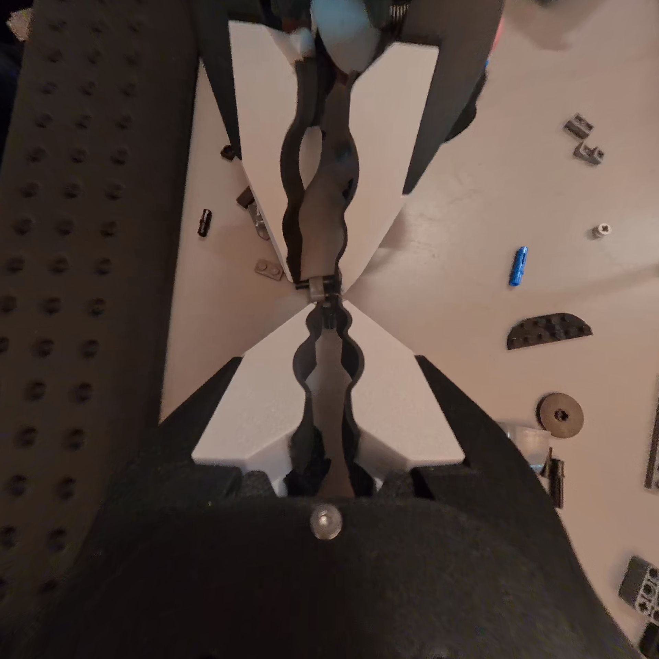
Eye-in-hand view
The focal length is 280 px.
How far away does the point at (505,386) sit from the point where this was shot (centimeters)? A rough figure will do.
Approx. 16 cm
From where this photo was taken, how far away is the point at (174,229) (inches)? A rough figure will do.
Approx. 7 in
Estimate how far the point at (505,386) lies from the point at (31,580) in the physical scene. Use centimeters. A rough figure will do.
Approx. 25 cm
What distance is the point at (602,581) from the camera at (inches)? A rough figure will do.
Approx. 6 in
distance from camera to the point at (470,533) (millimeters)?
Approx. 48 mm
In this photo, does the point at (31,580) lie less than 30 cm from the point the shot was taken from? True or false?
True
